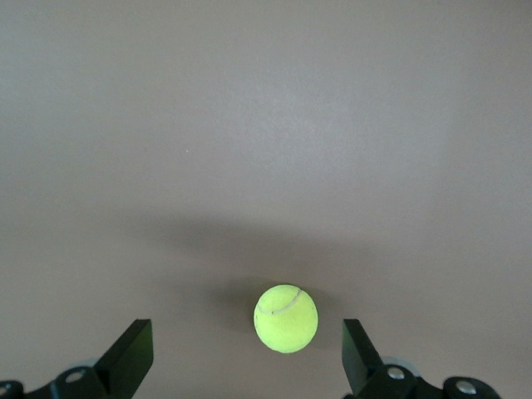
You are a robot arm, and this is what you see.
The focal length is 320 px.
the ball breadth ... 67 mm
